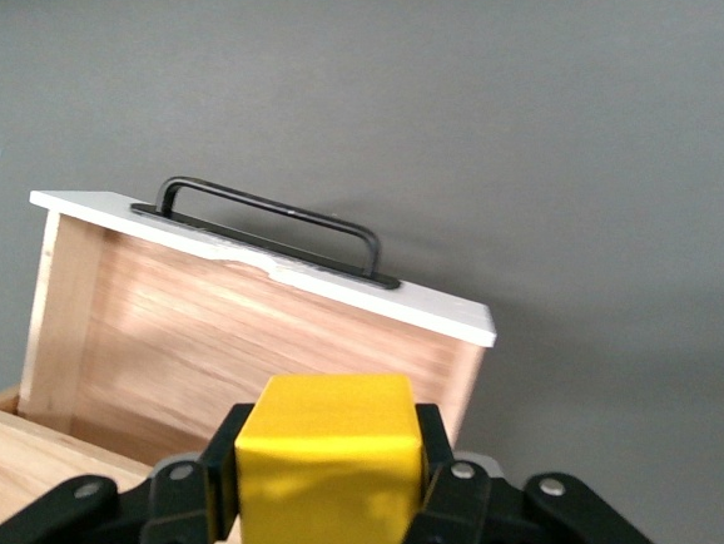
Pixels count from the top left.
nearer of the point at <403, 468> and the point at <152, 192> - The point at <403, 468>.
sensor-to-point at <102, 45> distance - 47 cm.
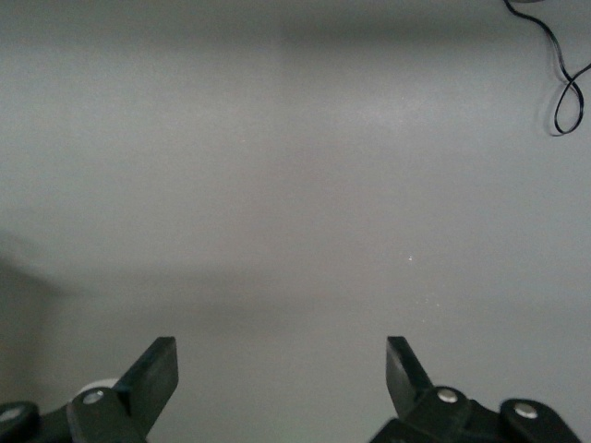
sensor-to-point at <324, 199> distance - 54 cm.
